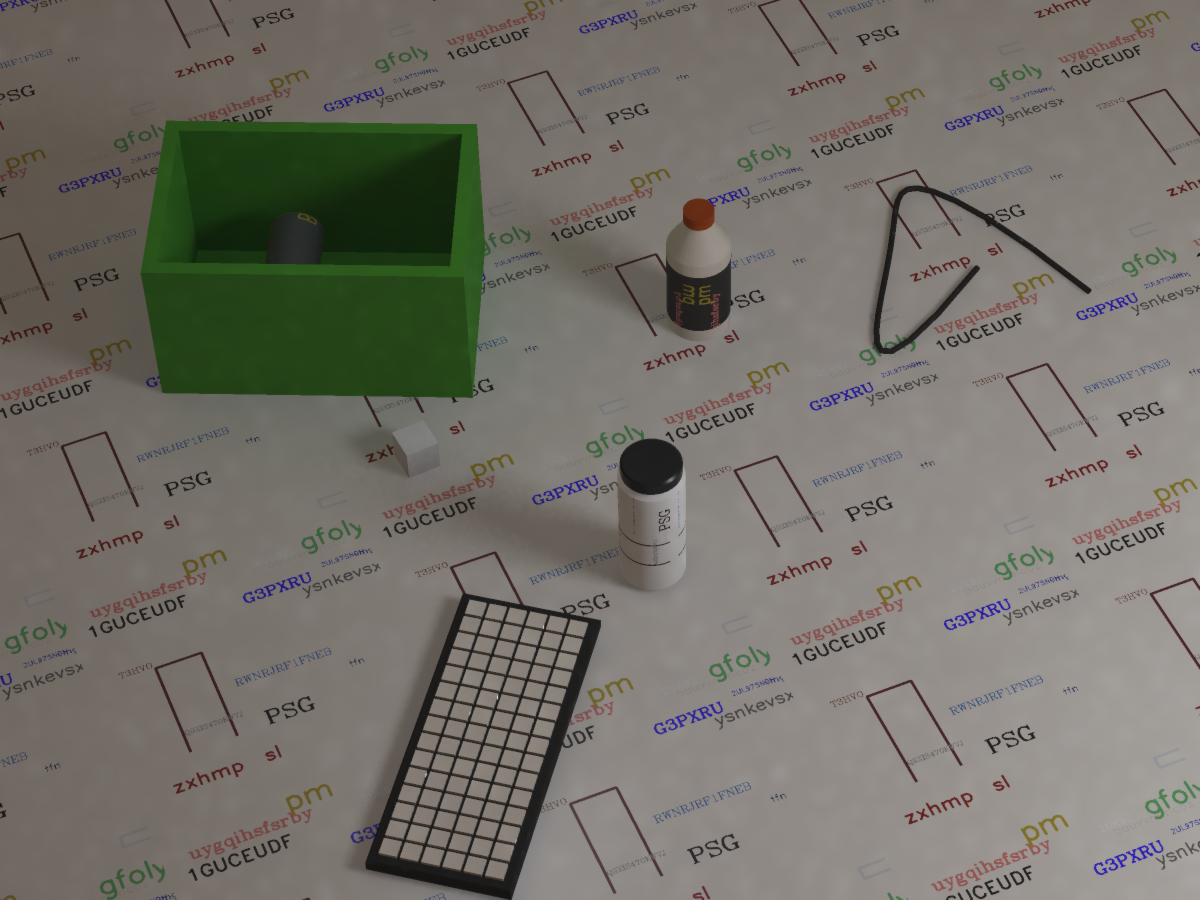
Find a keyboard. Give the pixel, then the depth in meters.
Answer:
[484,747], 3.042 meters

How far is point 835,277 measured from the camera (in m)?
3.417

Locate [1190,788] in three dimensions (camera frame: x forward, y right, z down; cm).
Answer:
(301.8, 51.4, 29.5)

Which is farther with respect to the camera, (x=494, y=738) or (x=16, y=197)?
(x=16, y=197)

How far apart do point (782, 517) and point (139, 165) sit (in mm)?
796

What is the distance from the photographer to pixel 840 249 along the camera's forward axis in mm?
3441

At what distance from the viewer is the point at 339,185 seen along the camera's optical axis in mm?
3377

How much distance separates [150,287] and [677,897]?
0.768 metres

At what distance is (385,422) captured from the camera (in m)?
3.308

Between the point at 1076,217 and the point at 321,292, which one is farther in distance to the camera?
the point at 1076,217

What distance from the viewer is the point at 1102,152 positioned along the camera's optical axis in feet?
11.549

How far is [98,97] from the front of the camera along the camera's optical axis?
11.822 feet

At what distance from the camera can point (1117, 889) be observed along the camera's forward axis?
9.689 ft

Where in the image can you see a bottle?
[698,274]

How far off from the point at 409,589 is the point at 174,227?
0.434 meters

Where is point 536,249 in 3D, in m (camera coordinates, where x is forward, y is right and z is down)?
(3.450, -0.063, -0.200)

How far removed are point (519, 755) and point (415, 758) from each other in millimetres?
91

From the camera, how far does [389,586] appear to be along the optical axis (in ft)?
10.435
